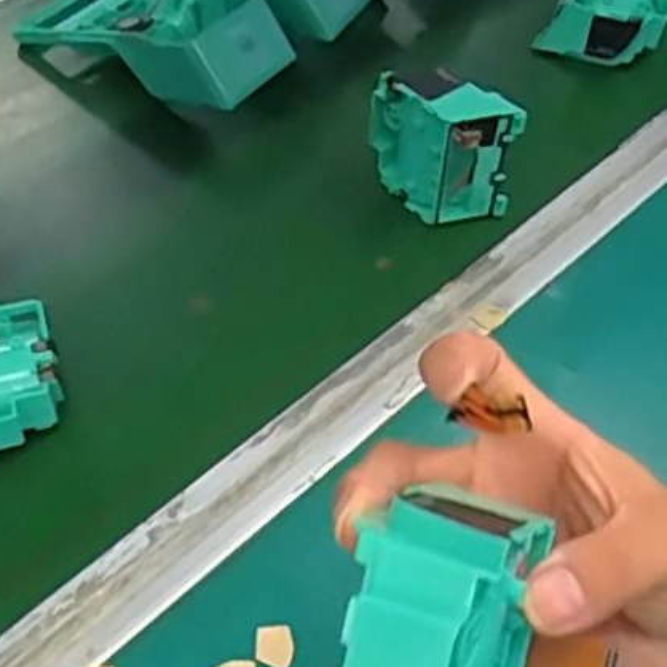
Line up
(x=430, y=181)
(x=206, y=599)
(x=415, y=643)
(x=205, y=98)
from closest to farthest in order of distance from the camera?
(x=415, y=643)
(x=206, y=599)
(x=430, y=181)
(x=205, y=98)

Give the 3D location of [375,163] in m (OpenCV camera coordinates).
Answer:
(0.025, -0.102, 0.569)

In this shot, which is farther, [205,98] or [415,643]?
[205,98]

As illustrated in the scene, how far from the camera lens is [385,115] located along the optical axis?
21.09 inches

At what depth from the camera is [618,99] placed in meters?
0.669

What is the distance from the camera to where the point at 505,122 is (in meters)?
0.495

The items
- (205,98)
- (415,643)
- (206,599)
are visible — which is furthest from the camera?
(205,98)

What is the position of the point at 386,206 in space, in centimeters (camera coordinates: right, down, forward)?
(3.2, -7.5, 56.0)

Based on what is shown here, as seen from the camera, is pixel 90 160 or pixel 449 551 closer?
pixel 449 551

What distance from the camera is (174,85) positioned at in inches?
23.15

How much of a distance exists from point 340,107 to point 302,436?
0.275m

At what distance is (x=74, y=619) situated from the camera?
0.371 metres

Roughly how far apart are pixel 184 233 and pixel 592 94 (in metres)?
0.321

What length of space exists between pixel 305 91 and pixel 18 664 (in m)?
0.410

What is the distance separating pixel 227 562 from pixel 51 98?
370 mm

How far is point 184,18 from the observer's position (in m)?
0.634

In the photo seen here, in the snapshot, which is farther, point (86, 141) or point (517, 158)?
point (517, 158)

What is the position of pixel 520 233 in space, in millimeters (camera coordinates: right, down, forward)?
(106, -56, 532)

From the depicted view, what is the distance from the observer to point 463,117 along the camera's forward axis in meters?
0.488

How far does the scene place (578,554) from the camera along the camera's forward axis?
9.46 inches

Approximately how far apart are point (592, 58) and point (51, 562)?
48.0 cm

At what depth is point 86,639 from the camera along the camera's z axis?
1.196 feet

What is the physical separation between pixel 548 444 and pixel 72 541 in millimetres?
243
